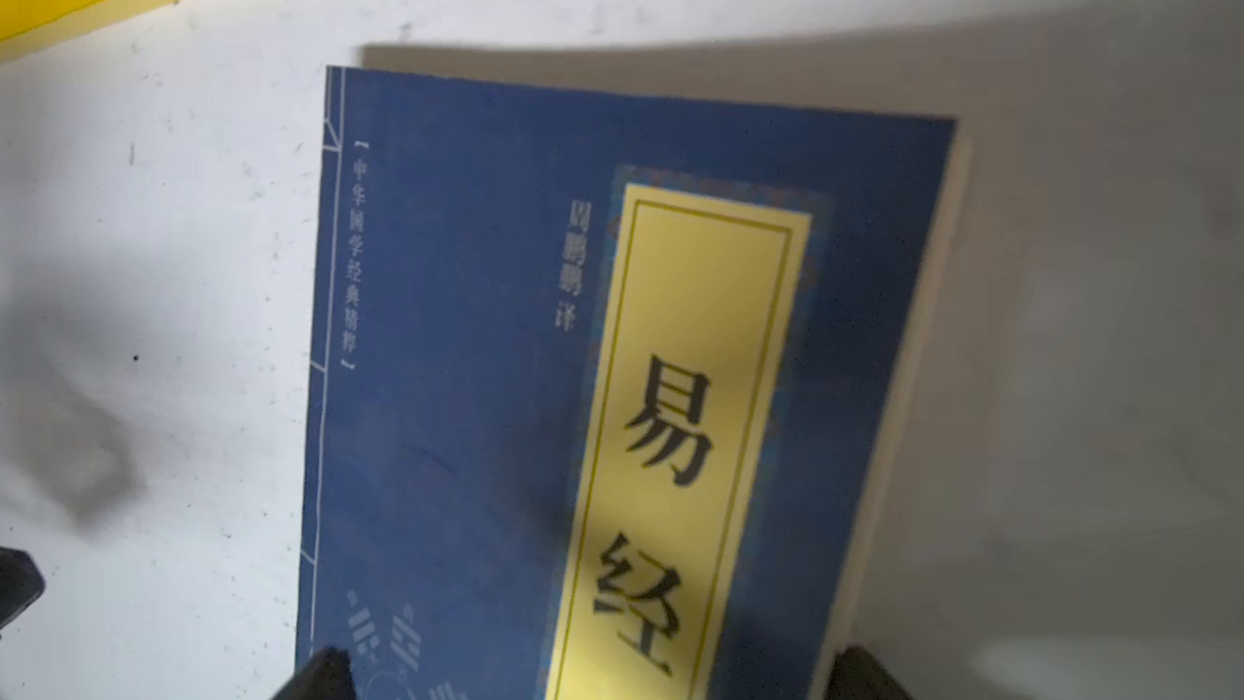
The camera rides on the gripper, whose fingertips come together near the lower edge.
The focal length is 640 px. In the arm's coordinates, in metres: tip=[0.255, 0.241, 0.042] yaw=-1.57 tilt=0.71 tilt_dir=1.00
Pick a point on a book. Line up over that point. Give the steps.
Book: at (616, 282)
Spot straight below the gripper: (641, 624)
Error right in the image ≈ -0.005 m
Error up in the image ≈ 0.054 m
Image right, in the arm's axes = (cos(yaw), sin(yaw)) = (cos(-1.57), sin(-1.57)) = (0.001, -1.000)
Image up, in the arm's axes = (-sin(yaw), cos(yaw)) = (1.000, 0.001)
Move = error right · image right + error up · image up = -0.005 · (0.001, -1.000) + 0.054 · (1.000, 0.001) = (0.054, 0.005) m
Goal = tip + move = (0.255, 0.241) + (0.054, 0.005) = (0.309, 0.246) m
Length of the move = √(0.054² + 0.005²) = 0.054 m
Lined up already (within 0.02 m)? 0.054 ≥ 0.02, so no
